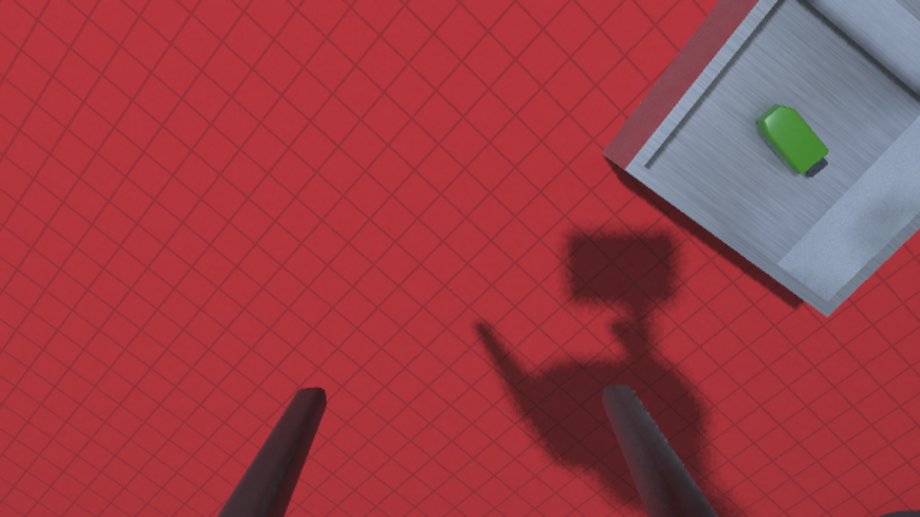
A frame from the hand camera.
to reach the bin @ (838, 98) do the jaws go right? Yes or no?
Yes.

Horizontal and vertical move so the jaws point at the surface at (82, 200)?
23.3 centimeters to the left, 0.4 centimeters up.

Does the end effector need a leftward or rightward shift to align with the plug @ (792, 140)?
Right.

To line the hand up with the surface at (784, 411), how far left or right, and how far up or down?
21.1 centimeters to the right, 13.2 centimeters down.

